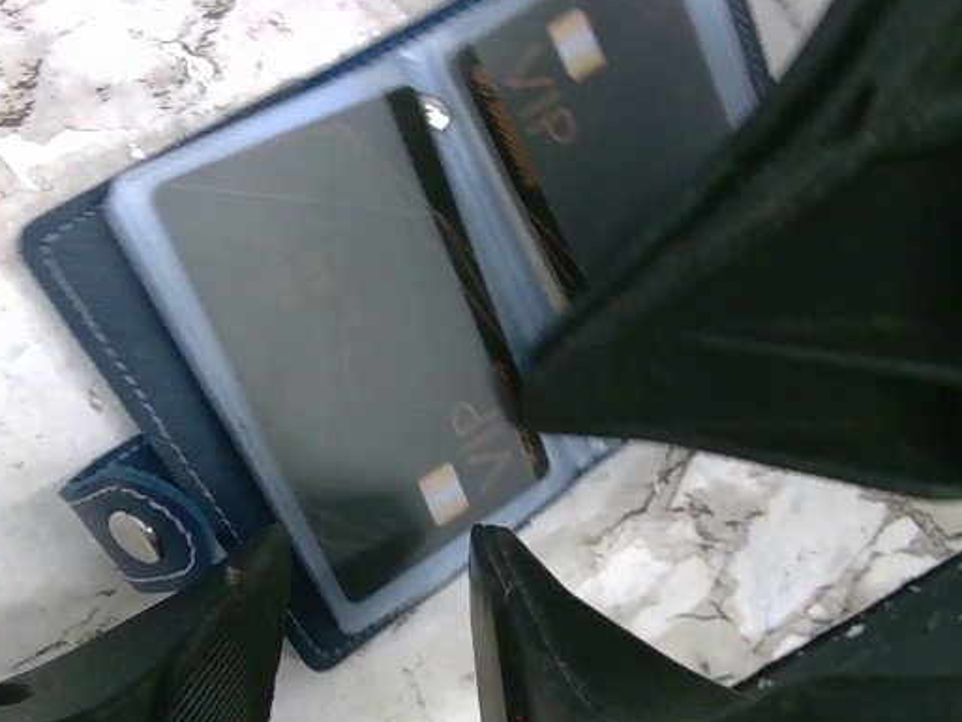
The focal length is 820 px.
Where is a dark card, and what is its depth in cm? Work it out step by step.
Pixel: (314, 224)
Edges: (281, 138), (447, 540)
Apparent size = sqrt((447 - 281)^2 + (540 - 138)^2) = 435 px
True size: about 8.4 cm
Depth = focal length * true size / apparent size = 820 * 8.4 / 435 = 15.8 cm
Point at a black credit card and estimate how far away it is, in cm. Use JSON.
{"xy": [589, 79], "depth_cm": 16.3}
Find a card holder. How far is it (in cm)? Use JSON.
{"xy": [169, 497], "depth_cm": 14.4}
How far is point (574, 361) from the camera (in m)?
0.152
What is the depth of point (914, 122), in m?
0.102
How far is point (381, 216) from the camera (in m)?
0.152
